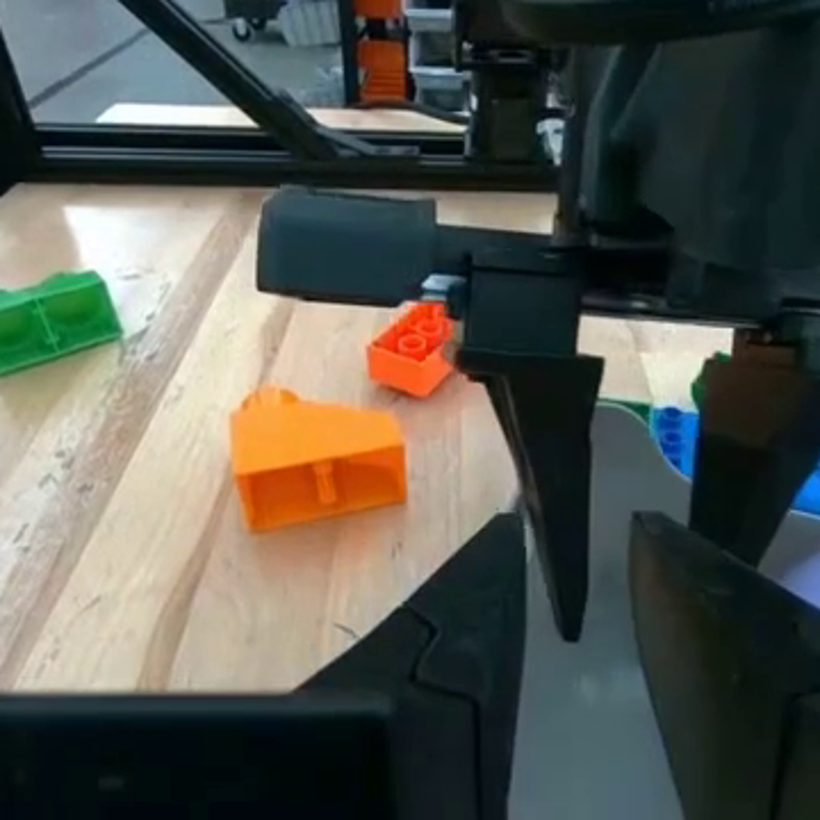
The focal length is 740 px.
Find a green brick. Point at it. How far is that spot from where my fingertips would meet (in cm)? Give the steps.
Where the fingertips would meet: pixel (574, 539), depth ≈ 10.9 cm
Green brick: pixel (35, 322), depth ≈ 35.2 cm
Ahead = object depth - fingertip depth = 35.2 - 10.9 = 24.3 cm
Right of the fingertips ≈ -23.6 cm
Down from the fingertips ≈ -6.3 cm
Total distance = √(ahead² + right² + down²) = √(24.3² + (-23.6)² + (-6.3)²) = 34.5 cm
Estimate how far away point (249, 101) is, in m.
0.502
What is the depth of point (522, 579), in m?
0.084
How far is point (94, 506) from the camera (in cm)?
29.0
